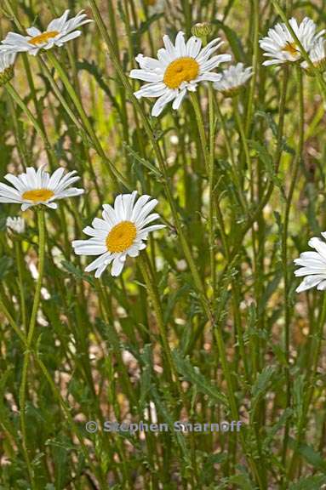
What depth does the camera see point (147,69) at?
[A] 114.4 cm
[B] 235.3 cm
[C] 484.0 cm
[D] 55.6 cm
D
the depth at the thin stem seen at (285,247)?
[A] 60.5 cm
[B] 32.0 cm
A
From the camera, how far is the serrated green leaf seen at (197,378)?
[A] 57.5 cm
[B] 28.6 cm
A
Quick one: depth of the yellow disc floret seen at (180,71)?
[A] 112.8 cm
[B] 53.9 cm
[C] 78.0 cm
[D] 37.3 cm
B
